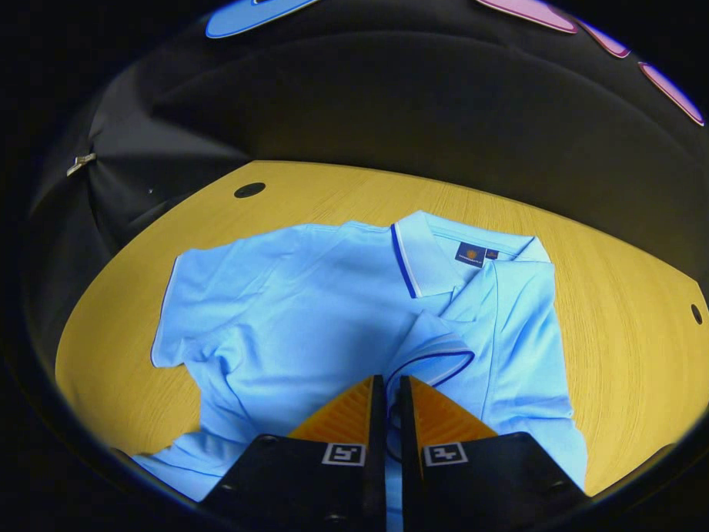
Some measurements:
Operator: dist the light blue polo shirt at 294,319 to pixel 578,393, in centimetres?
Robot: 23.9 cm
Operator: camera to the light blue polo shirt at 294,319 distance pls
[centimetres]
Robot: 18.5 cm
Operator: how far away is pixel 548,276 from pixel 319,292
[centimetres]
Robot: 21.6 cm
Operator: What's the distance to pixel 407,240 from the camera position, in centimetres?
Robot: 23.2 cm
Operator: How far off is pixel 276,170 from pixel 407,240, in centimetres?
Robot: 31.6 cm
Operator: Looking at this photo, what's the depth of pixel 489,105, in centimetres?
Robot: 20.1 cm
